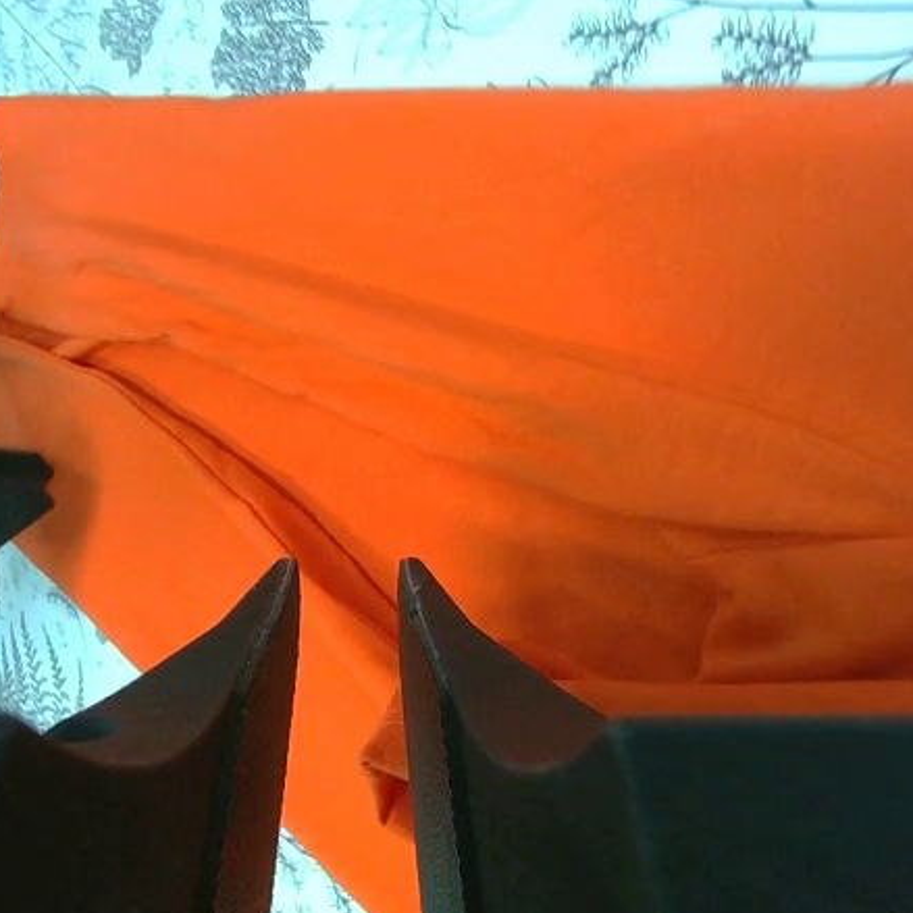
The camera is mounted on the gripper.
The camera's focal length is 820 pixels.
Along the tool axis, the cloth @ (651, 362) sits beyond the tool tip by 0.035m.
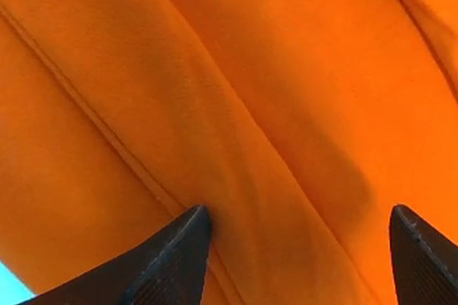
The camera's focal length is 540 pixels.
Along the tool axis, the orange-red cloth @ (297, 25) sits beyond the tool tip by 0.036m.
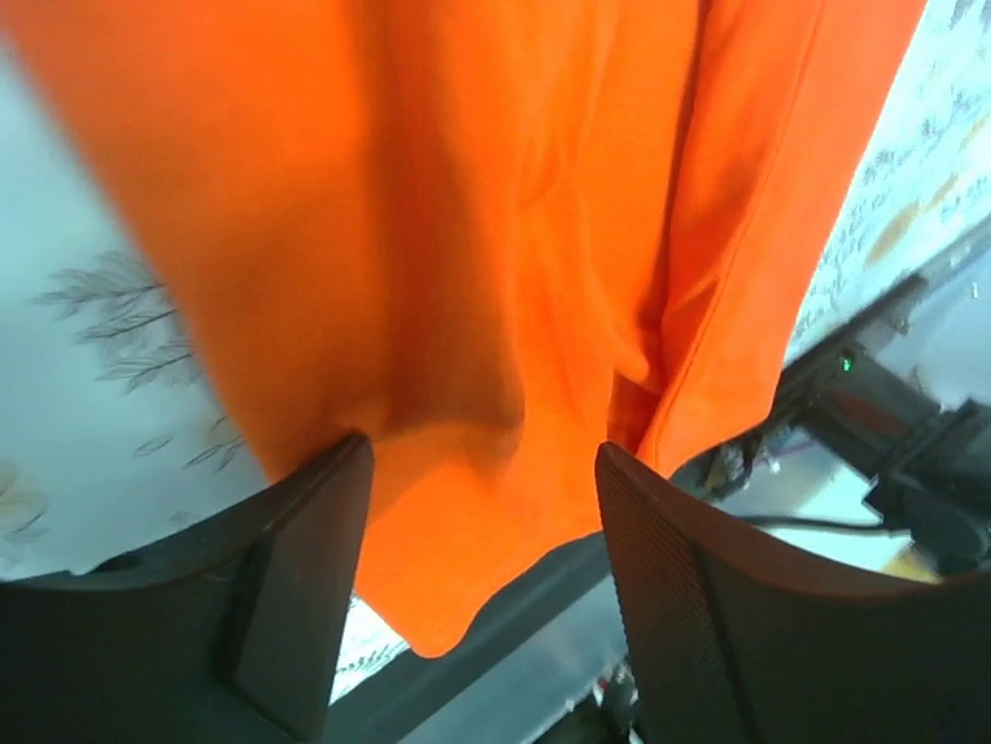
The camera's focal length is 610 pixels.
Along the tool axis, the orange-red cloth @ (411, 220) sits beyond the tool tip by 0.014m.
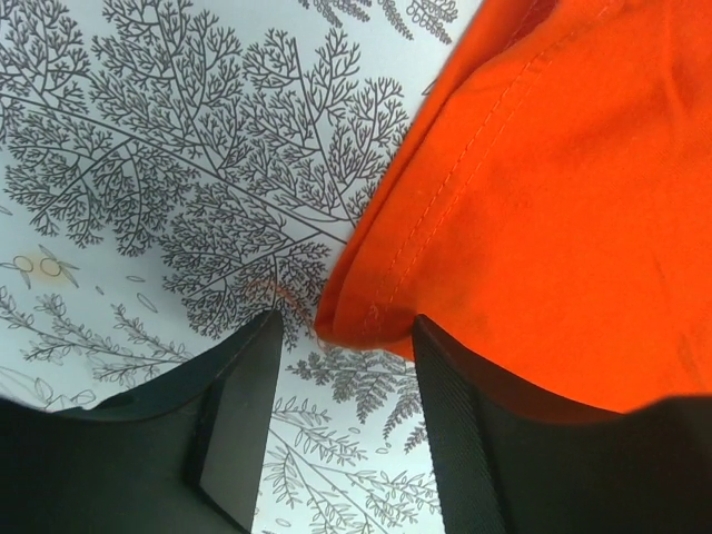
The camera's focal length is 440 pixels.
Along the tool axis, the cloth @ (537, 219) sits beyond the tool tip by 0.016m.
